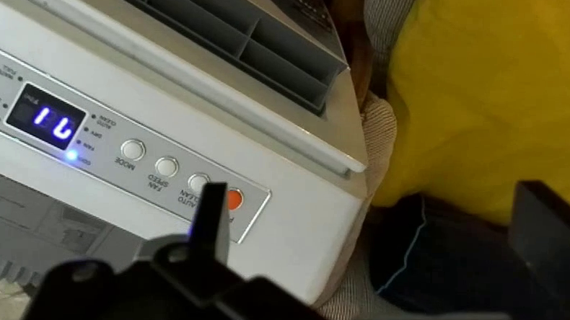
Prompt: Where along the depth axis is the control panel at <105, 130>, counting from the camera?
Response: 343 mm

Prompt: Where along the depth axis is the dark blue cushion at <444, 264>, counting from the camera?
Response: 738 mm

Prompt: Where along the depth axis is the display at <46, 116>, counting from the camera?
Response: 332 mm

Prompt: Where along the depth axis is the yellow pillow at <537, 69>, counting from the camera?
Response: 618 mm

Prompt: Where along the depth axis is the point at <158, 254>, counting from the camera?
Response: 115 mm

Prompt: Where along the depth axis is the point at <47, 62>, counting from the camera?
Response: 321 mm

